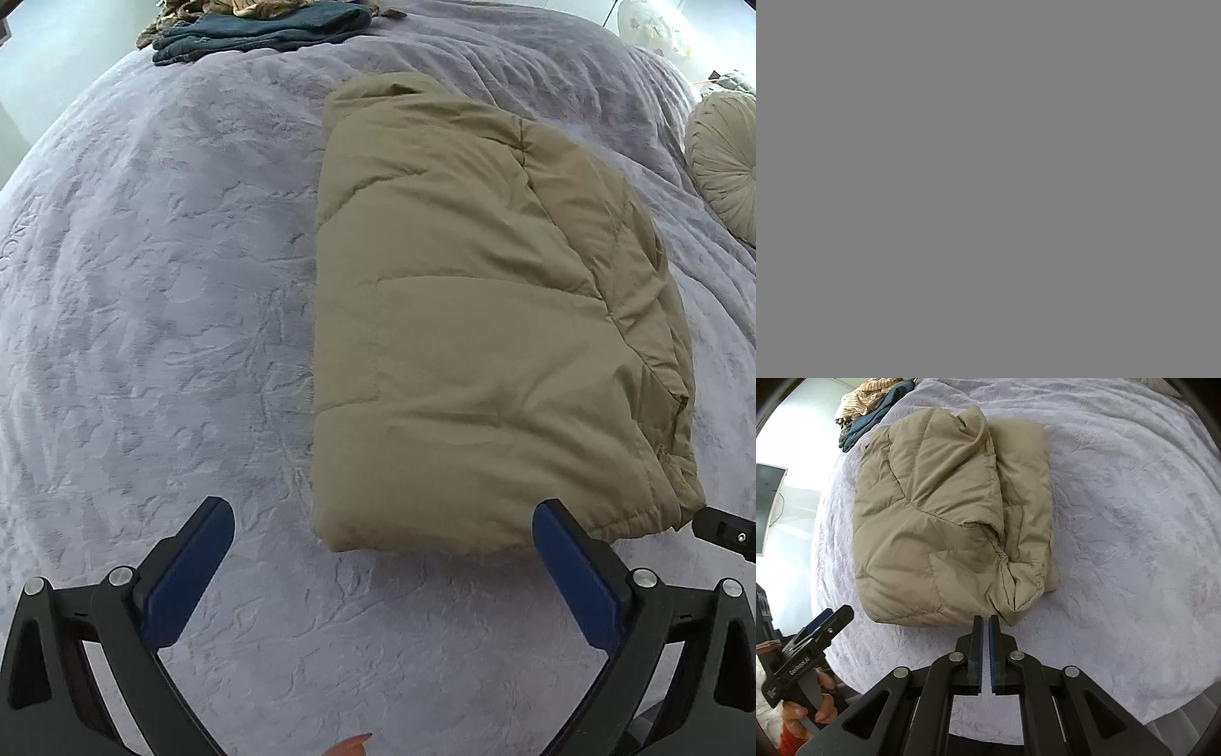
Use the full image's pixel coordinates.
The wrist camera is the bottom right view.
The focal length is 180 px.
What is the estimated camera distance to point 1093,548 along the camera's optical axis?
17.0 cm

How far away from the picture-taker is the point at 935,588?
0.164 metres

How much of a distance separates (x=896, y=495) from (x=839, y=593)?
42.9cm

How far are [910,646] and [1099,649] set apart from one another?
295 millimetres

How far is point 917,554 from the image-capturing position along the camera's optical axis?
16.9 centimetres

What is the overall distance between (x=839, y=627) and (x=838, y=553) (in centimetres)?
42.8

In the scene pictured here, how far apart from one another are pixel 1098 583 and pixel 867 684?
22.43 inches

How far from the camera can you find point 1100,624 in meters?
0.155

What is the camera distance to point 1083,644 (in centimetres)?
15.8

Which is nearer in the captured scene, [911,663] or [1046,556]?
[1046,556]

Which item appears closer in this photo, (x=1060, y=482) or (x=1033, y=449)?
(x=1033, y=449)

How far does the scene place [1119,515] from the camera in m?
0.162

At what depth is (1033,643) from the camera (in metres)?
0.178

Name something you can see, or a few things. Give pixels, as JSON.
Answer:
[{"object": "monitor", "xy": [767, 502]}]

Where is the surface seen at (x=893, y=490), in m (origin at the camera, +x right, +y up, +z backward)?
(-0.108, 0.103, -0.177)

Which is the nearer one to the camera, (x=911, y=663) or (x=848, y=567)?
(x=911, y=663)

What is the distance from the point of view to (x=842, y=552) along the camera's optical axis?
1.325ft

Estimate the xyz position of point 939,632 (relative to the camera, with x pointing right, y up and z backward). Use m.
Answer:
(-0.069, -0.088, -0.267)
